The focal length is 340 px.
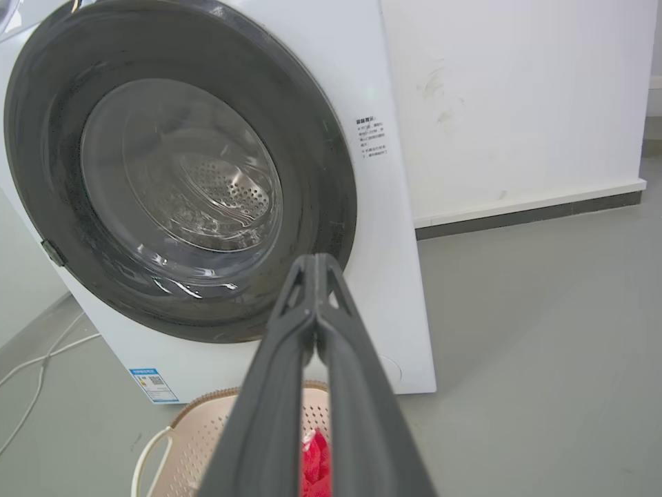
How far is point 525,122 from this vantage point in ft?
3.067

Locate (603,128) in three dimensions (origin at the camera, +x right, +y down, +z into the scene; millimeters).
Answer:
(723, -320, 927)

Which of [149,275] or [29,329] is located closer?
[149,275]

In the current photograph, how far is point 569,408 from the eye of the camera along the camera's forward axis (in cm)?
58.2

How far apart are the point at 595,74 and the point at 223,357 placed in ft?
3.626

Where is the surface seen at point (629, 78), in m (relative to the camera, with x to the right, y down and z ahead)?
(0.751, -0.429, 0.870)

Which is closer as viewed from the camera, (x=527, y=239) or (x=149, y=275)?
(x=149, y=275)

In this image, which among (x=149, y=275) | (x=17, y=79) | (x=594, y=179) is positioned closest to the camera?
(x=17, y=79)

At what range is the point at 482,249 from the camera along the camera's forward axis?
101.2 centimetres

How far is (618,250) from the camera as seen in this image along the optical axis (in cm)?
87.0

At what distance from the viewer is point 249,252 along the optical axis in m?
0.554

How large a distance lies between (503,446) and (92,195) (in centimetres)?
75.9

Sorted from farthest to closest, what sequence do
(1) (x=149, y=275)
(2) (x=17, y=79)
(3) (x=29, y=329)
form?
(3) (x=29, y=329), (1) (x=149, y=275), (2) (x=17, y=79)

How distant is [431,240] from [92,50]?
985 mm

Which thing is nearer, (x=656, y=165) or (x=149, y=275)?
(x=149, y=275)

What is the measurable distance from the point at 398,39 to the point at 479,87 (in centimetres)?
24.4

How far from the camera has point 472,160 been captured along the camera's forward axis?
994 mm

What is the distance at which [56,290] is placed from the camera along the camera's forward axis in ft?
4.101

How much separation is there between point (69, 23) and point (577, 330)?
0.952 metres

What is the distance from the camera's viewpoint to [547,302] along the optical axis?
78.7 centimetres

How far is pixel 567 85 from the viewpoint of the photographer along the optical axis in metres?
0.885

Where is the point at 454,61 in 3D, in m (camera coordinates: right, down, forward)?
(0.313, -0.476, 0.878)

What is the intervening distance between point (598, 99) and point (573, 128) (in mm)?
84
